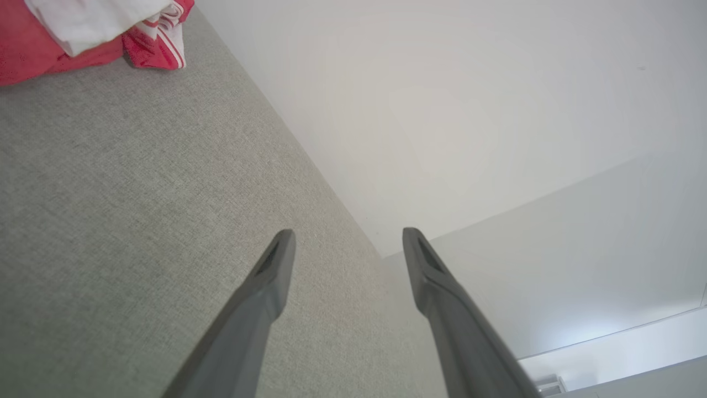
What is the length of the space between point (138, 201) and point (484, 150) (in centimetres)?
64.3

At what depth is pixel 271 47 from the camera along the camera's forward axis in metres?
0.519

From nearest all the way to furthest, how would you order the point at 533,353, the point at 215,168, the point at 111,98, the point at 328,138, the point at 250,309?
the point at 250,309 → the point at 111,98 → the point at 215,168 → the point at 328,138 → the point at 533,353

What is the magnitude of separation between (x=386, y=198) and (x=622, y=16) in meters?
0.579

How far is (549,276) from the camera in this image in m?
0.872

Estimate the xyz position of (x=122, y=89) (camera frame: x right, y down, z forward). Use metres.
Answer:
(-0.159, -0.070, 0.179)

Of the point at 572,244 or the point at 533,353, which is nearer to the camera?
the point at 572,244

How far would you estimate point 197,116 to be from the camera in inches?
9.05

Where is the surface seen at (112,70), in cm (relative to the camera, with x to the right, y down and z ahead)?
(-16.7, -8.4, 17.9)

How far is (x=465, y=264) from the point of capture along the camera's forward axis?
2.885ft

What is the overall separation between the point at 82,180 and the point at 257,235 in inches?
4.63

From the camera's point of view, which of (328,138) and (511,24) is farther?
(328,138)

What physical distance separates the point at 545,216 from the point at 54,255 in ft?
2.960

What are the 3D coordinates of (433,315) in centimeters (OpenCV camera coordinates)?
(2.1, 3.2, 7.0)

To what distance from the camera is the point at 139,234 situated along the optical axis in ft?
0.494

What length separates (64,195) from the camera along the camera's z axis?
0.419 ft

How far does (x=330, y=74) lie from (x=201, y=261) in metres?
0.469

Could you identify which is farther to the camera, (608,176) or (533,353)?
(533,353)

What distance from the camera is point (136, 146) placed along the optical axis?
17.0cm

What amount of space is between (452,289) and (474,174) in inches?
25.82

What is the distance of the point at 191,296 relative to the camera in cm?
16.1

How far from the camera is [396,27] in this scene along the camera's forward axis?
0.492 meters

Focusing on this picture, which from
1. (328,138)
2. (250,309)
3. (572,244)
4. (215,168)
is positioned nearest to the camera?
(250,309)
